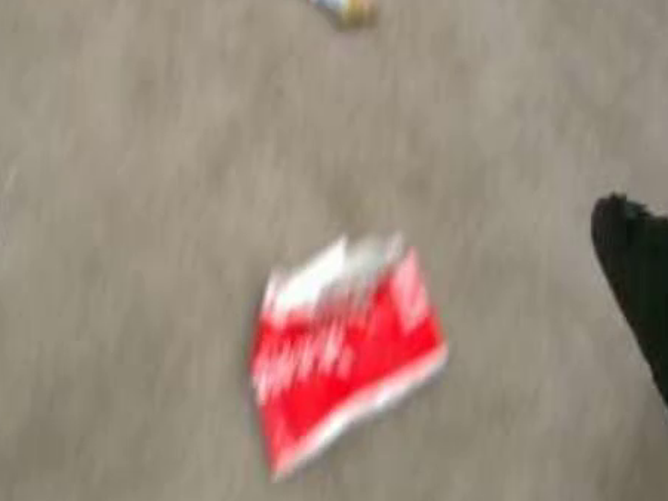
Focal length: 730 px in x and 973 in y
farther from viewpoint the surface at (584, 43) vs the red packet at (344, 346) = surface at (584, 43)
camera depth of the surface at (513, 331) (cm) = 63.2
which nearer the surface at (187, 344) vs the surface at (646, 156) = surface at (187, 344)
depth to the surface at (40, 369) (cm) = 45.1
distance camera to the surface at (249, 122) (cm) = 61.1
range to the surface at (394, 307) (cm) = 55.8
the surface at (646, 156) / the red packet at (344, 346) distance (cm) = 44.9
